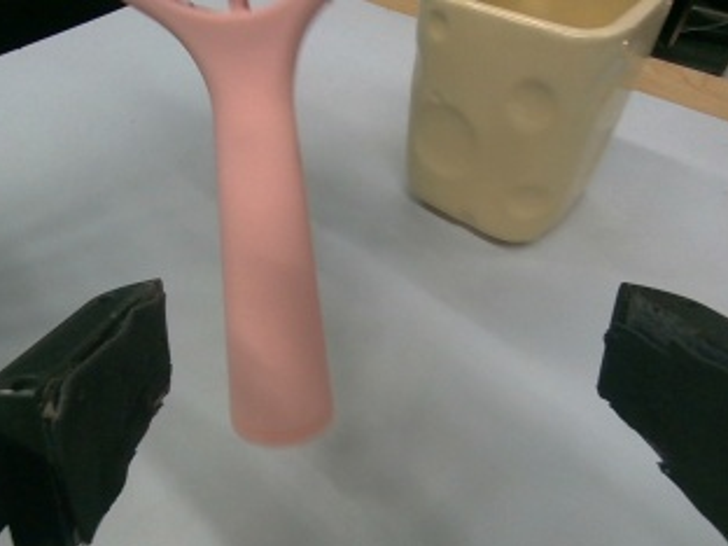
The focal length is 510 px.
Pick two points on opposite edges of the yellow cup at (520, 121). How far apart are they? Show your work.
True size ≈ 9.2 cm
Opposite edges: (409, 121), (617, 121)
Apparent size = 617 - 409 = 208 px
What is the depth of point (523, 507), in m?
0.178
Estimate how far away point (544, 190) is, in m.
0.222
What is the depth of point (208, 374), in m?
0.217
